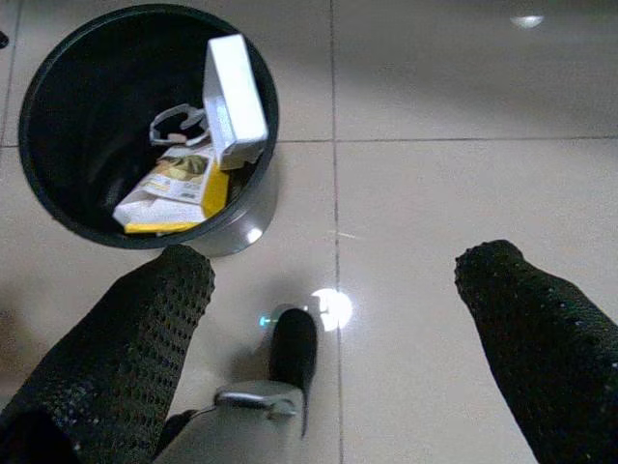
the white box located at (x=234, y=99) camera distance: 0.37m
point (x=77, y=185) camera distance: 0.43m
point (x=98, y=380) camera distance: 0.06m
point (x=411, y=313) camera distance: 0.60m
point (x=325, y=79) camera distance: 0.66m
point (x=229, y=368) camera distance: 0.59m
